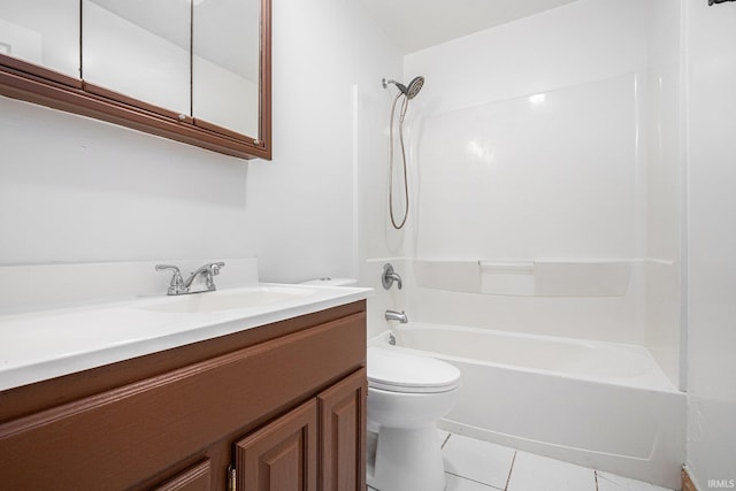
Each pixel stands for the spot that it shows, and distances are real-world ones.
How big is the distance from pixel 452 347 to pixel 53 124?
2194mm

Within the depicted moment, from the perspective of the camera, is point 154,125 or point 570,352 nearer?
point 154,125

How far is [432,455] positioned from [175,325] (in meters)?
1.20

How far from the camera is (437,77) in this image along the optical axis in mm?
2455

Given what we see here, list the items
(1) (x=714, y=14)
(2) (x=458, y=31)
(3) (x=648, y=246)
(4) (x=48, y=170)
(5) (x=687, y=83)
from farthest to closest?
1. (2) (x=458, y=31)
2. (3) (x=648, y=246)
3. (5) (x=687, y=83)
4. (1) (x=714, y=14)
5. (4) (x=48, y=170)

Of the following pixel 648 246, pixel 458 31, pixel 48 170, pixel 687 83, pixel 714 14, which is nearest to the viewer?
pixel 48 170

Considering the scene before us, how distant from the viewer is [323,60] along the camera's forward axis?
5.66 feet

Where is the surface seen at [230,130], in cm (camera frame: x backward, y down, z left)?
(-117, -41, 48)

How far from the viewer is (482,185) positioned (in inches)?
89.7

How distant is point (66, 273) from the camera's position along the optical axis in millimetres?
798

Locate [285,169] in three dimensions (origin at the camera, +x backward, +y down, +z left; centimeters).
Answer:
(-150, -34, 37)

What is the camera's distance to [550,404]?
5.03 ft

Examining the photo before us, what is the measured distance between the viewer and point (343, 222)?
73.8 inches

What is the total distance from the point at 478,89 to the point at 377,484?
7.84 feet

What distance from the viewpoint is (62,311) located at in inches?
28.4

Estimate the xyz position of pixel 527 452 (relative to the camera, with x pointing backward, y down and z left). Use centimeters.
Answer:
(-158, 99, -76)

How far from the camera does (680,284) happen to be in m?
1.34

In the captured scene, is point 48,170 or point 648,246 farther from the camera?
point 648,246

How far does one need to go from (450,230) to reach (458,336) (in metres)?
0.74

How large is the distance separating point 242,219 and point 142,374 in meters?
0.87

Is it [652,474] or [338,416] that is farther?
[652,474]

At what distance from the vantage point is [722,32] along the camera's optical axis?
42.7 inches

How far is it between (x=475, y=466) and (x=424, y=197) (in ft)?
5.55
